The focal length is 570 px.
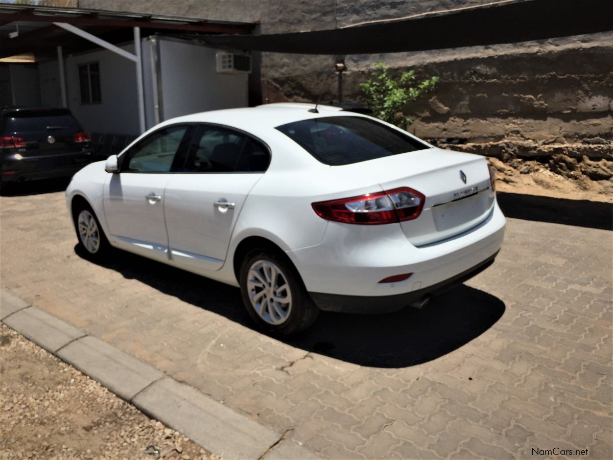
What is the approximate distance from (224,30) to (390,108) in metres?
4.54

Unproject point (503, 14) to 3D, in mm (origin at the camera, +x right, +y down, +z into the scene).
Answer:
(2301, -2516, 6691)

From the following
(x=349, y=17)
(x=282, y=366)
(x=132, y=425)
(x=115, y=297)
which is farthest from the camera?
(x=349, y=17)

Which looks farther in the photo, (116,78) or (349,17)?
(116,78)

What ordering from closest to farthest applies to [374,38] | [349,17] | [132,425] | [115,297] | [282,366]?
[132,425], [282,366], [115,297], [374,38], [349,17]

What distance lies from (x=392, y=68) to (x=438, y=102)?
122cm

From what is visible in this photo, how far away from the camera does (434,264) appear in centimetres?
365

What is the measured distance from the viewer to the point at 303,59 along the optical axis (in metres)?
12.9

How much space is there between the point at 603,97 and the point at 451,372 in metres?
7.18

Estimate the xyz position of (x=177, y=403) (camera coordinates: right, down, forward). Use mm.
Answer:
(-758, 1016, 3363)

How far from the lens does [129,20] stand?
1138cm

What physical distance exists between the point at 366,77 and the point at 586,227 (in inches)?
234

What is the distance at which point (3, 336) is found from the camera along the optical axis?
4414 mm

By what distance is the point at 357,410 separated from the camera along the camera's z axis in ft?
10.7

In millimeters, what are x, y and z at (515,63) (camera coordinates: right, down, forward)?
(3576, -2858, 9812)

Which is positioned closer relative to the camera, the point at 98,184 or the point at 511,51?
the point at 98,184

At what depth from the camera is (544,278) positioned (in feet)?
17.6

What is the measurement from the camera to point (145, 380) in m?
3.61

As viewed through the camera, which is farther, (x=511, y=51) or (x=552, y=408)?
(x=511, y=51)

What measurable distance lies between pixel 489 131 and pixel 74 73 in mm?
12648

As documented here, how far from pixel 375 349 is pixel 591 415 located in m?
1.39

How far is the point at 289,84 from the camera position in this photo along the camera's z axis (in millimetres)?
13312

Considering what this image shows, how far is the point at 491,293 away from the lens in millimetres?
5000
